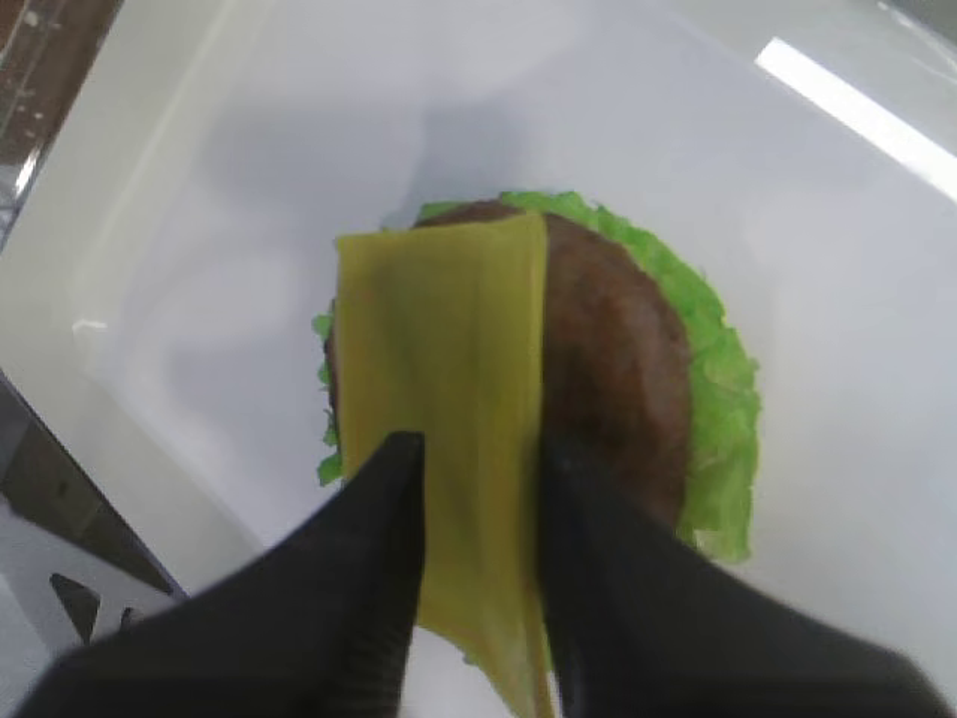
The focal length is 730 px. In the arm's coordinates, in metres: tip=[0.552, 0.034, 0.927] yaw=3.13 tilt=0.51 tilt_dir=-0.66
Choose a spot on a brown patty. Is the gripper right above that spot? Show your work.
Brown patty: pixel (613, 374)
Going straight down, the gripper lands at: (496, 475)
Offset right in the picture ≈ 0.013 m
Offset up in the picture ≈ 0.016 m
Picture right, in the arm's axes = (cos(yaw), sin(yaw)) = (cos(3.13), sin(3.13)) = (-1.000, 0.012)
Picture up, in the arm's axes = (-sin(yaw), cos(yaw)) = (-0.012, -1.000)
Move = offset right × picture right + offset up × picture up = 0.013 × (-1.000, 0.012) + 0.016 × (-0.012, -1.000) = (-0.013, -0.016) m
Goal = tip + move = (0.552, 0.034) + (-0.013, -0.016) = (0.539, 0.018) m
Length of the move = √((-0.013)² + (-0.016)²) = 0.021 m
Lined up (within 0.02 m)? 0.021 ≥ 0.02, so no
